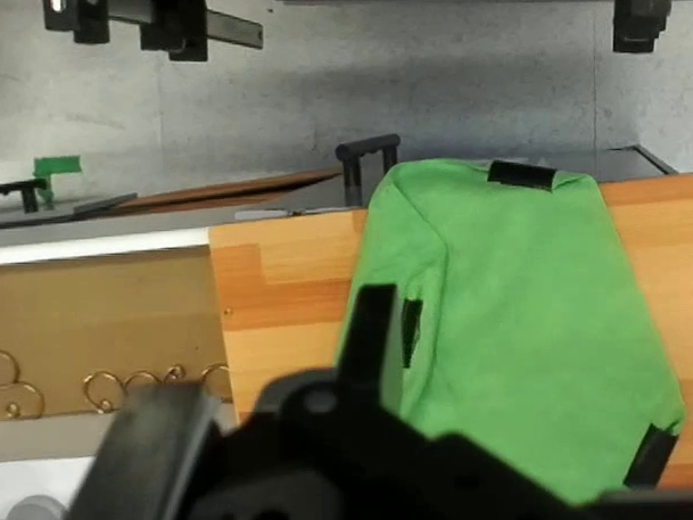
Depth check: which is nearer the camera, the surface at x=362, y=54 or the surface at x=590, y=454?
surface at x=590, y=454

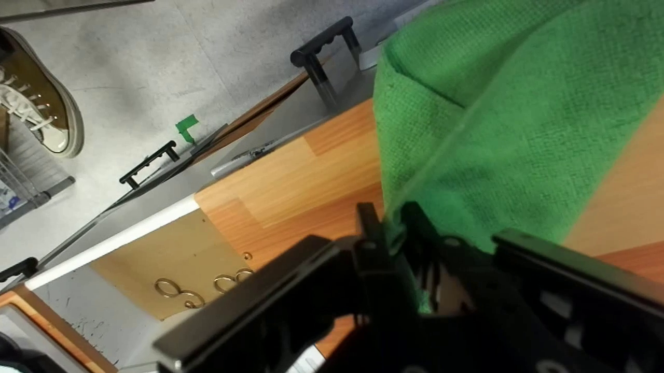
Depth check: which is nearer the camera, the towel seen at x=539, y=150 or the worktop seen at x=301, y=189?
towel

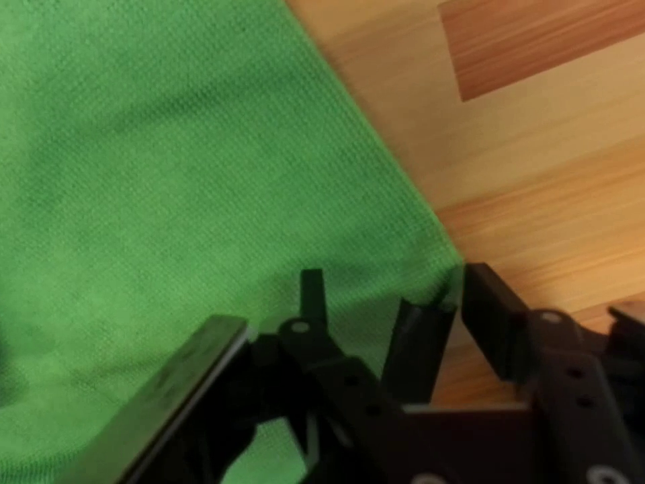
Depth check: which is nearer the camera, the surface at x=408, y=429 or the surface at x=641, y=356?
surface at x=408, y=429

